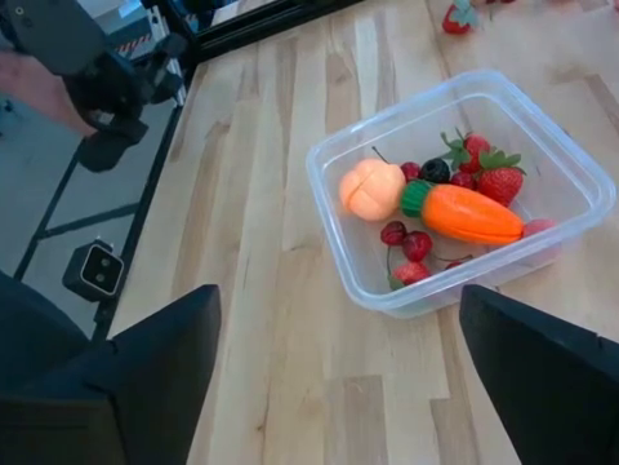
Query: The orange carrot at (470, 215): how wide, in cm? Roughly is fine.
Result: 4 cm
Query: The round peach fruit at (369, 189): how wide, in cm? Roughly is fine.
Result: 5 cm
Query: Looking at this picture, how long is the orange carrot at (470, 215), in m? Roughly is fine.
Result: 0.09 m
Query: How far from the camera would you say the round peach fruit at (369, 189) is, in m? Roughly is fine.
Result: 0.34 m
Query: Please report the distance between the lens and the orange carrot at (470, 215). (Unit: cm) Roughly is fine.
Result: 30 cm
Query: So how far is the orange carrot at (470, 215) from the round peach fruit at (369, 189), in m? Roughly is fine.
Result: 0.08 m
